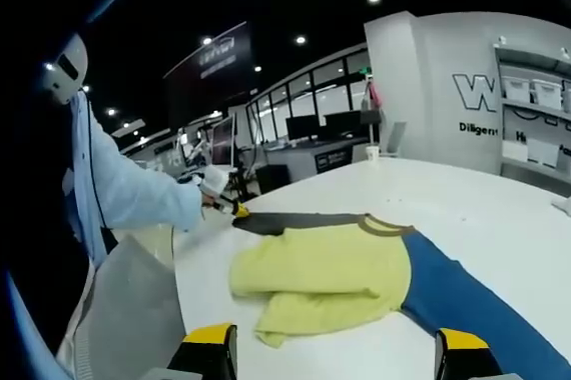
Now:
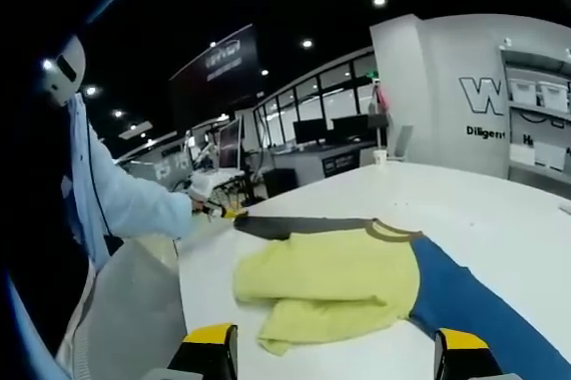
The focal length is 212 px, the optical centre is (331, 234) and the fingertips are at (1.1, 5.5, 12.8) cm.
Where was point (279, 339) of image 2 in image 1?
[275, 331]
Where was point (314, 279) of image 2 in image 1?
[308, 273]
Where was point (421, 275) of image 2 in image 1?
[412, 268]
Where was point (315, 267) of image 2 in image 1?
[309, 261]
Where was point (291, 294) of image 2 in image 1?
[286, 288]
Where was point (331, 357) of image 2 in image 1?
[326, 349]
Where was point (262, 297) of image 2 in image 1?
[258, 291]
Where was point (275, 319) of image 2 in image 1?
[272, 312]
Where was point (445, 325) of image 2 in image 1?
[441, 321]
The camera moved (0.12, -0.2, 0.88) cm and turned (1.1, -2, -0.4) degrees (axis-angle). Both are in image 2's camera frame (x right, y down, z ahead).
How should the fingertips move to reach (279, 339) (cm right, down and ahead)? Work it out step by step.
In image 1: (275, 331)
Lens distortion: too large to triangulate
Depth: about 24.5 cm
Right of the camera: about -6.7 cm
Down from the camera: about 13.6 cm
Offset = (right, down, depth) - fingertips = (-6.7, 13.6, 24.5) - (1.1, 5.5, 12.8) = (-7.8, 8.1, 11.7) cm
Is that point where the fingertips would close? no
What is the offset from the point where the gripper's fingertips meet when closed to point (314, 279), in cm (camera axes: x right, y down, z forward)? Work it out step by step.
In image 1: (308, 273)
Lens distortion: small
Corrected for the turn = (308, 273) rotated by (-1.1, 2, 0.4) degrees = (315, 277)
Shift in y = 277 - 279 = -2 px, too small to triangulate
Depth: about 34.5 cm
Right of the camera: about -2.9 cm
Down from the camera: about 7.5 cm
Offset = (right, down, depth) - fingertips = (-2.9, 7.5, 34.5) - (1.1, 5.5, 12.8) = (-4.0, 2.0, 21.7) cm
Is that point where the fingertips would close? no
